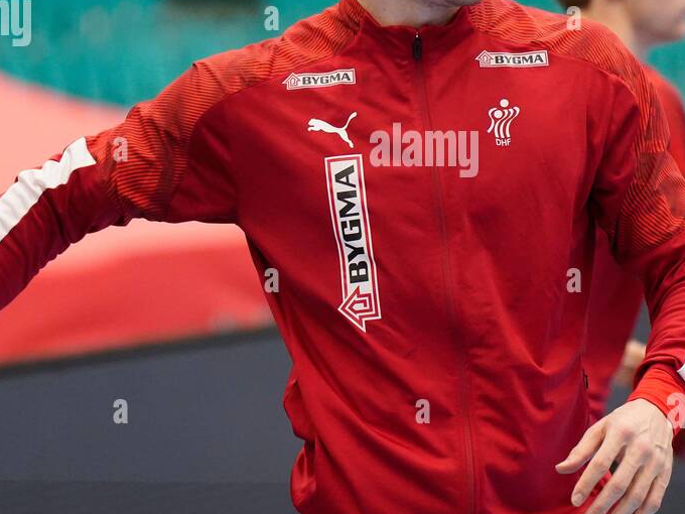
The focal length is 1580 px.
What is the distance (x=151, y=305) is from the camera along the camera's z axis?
19.5ft

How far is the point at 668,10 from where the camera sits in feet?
12.0

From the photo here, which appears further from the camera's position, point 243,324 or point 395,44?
point 243,324

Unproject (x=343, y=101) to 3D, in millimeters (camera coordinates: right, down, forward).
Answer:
(1, -256, 2589)

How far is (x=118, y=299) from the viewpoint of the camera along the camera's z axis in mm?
5814

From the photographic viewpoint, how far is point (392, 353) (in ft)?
8.24

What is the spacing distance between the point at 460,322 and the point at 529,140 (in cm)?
31

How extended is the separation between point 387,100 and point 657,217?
18.8 inches

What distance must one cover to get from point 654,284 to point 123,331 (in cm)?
352

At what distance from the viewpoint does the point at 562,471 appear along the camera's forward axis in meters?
2.28

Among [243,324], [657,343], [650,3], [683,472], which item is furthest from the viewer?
[243,324]

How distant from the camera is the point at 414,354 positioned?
2.51m

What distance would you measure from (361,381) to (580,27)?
27.6 inches

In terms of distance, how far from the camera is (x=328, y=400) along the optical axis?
2.55m

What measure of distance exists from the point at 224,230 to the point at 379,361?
12.6ft

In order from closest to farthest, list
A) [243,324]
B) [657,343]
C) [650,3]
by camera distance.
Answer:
1. [657,343]
2. [650,3]
3. [243,324]

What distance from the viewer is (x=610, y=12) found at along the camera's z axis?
3.71 meters

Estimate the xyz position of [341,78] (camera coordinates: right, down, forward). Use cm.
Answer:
(0, -30, 261)

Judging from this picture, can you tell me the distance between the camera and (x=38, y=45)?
26.7 ft

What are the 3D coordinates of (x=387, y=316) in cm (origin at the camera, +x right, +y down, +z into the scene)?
(7, 10, 252)

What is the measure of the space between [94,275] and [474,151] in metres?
3.43

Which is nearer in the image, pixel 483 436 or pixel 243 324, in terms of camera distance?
pixel 483 436

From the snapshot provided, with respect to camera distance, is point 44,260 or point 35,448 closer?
point 44,260
